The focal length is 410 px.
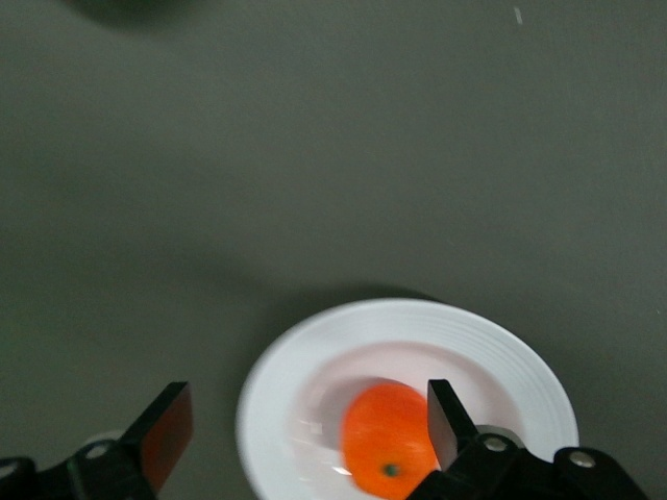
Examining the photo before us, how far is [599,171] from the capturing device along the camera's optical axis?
236 millimetres

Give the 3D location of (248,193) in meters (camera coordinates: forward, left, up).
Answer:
(0.267, 0.058, 0.041)

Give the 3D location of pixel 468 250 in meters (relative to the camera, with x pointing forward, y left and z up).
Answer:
(0.258, -0.084, 0.002)

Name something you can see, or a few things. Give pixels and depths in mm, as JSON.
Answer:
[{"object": "plate", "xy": [313, 365], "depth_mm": 266}, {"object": "orange", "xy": [387, 438], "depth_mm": 252}]

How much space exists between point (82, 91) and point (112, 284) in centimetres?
13.5

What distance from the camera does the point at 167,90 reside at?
10.08 inches

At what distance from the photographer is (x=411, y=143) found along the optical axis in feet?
0.807

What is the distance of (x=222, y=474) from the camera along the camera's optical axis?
334mm

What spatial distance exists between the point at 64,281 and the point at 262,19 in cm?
23.7

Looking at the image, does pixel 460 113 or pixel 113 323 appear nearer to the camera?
pixel 460 113

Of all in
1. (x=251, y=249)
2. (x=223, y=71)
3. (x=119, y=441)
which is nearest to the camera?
(x=119, y=441)

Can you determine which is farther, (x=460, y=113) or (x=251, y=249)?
(x=251, y=249)

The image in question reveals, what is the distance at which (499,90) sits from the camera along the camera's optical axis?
0.760ft

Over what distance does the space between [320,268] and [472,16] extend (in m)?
0.174

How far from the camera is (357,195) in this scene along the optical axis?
0.258 meters

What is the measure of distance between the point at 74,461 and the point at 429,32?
9.83 inches

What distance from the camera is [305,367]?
0.266 m

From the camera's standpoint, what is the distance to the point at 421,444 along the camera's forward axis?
0.248 meters
